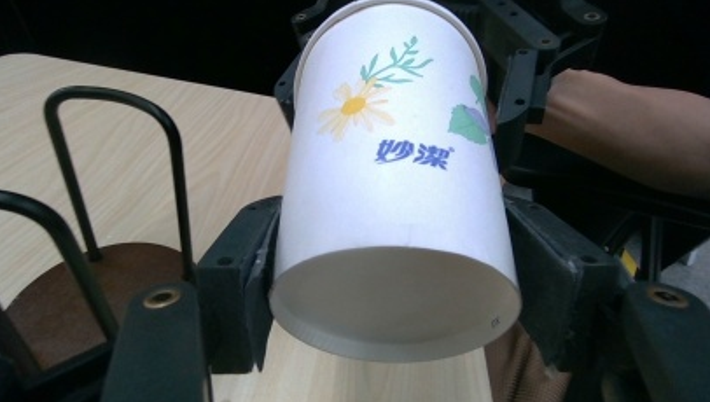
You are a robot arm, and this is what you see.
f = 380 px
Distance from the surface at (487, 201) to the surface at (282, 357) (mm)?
194 millimetres
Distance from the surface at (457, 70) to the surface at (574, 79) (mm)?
258 millimetres
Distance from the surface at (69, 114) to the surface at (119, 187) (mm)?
156 millimetres
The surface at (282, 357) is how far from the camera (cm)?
22.7 centimetres
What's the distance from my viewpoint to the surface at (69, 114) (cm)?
40.4 centimetres
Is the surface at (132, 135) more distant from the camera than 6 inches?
yes
